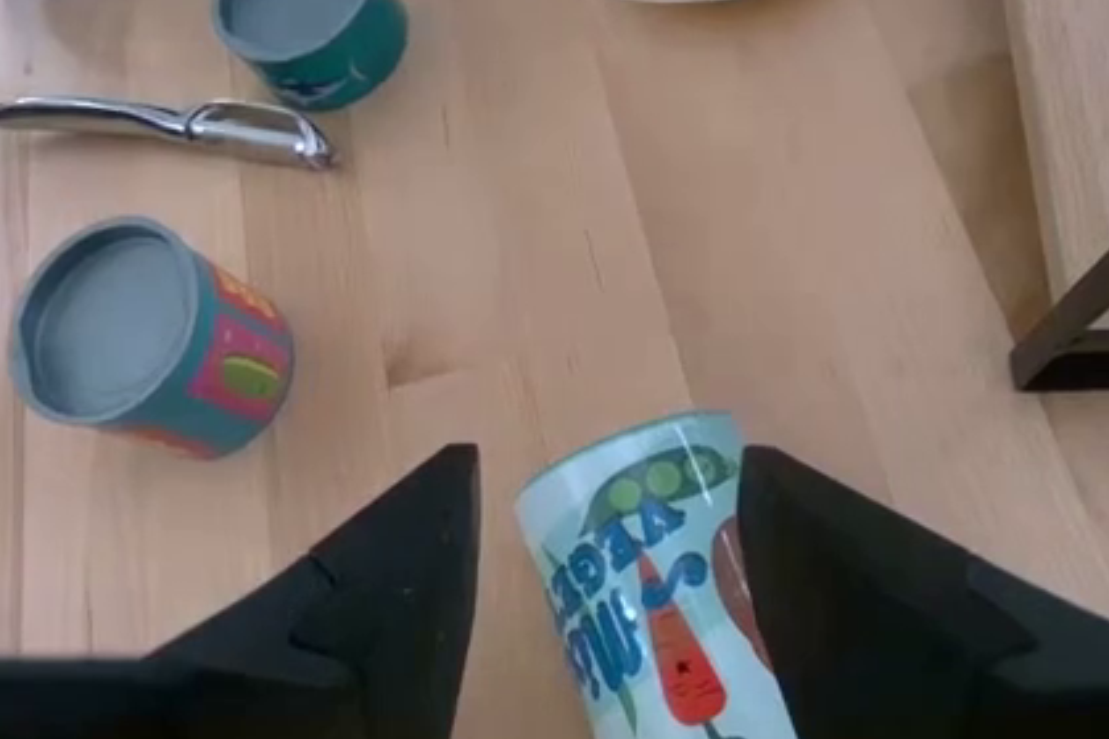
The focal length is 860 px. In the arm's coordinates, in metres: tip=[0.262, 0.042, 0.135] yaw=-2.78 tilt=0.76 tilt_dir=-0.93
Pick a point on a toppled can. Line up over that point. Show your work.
Toppled can: pixel (661, 618)
Going straight down, the gripper lands at: (687, 566)
Offset right in the image ≈ -0.006 m
Offset up in the image ≈ -0.011 m
Image right, in the arm's axes = (cos(yaw), sin(yaw)) = (cos(-2.78), sin(-2.78)) = (-0.935, -0.354)
Image up, in the arm's axes = (-sin(yaw), cos(yaw)) = (0.354, -0.935)
Move = offset right × image right + offset up × image up = -0.006 × (-0.935, -0.354) + (-0.011) × (0.354, -0.935) = (0.002, 0.012) m
Target = tip + move = (0.262, 0.042) + (0.002, 0.012) = (0.264, 0.054) m
Length of the move = √(0.002² + 0.012²) = 0.012 m
Lined up already (within 0.02 m)? 0.012 < 0.02, so yes
